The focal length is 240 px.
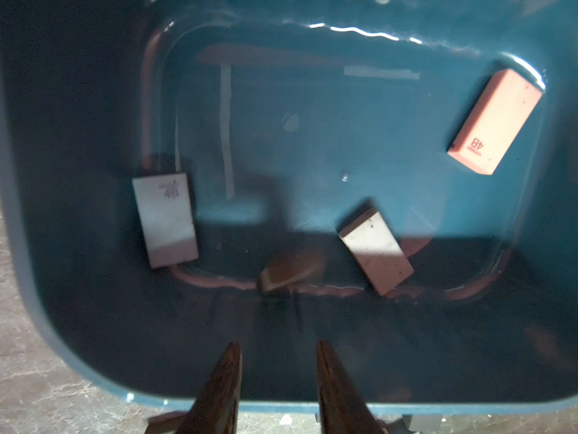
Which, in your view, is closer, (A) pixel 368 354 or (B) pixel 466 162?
(A) pixel 368 354

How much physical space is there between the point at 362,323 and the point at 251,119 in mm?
120

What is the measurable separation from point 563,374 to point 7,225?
0.729 ft

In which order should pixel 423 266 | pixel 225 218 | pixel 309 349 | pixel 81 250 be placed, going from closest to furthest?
pixel 81 250, pixel 309 349, pixel 225 218, pixel 423 266

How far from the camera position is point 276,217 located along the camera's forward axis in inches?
5.54

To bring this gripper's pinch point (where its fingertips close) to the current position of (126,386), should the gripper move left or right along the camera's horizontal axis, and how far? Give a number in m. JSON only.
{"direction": "left", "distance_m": 0.055}

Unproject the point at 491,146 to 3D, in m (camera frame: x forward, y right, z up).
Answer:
(0.134, 0.107, 0.035)

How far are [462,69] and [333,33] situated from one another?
0.235 feet

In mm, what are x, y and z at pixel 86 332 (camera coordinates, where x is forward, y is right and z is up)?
(86, -75, -40)

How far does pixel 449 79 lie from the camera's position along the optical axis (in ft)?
0.433

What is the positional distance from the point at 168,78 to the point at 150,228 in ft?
0.230

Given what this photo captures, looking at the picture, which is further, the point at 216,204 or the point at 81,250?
the point at 216,204

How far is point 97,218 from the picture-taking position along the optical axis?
0.098 m

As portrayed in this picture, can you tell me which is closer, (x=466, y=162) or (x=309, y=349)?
(x=309, y=349)

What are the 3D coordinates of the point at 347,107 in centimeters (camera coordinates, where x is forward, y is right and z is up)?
(13.0, 3.1, 5.4)

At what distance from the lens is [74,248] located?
8.7cm

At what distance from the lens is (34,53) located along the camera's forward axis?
0.219 feet

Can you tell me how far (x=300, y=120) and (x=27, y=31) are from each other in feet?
0.335

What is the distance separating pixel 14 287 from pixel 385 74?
0.789 feet

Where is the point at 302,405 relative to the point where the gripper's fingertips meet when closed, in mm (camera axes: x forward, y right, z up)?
(-1, 9, -18)

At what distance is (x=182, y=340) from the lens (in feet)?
0.362

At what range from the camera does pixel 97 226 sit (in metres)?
0.098

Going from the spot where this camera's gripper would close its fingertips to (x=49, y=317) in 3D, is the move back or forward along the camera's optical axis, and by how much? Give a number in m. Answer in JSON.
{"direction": "back", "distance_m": 0.019}

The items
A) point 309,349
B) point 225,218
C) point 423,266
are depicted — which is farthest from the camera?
point 423,266

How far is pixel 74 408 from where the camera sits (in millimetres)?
162

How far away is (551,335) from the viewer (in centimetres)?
12.8

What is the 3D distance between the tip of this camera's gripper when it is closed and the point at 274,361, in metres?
0.017
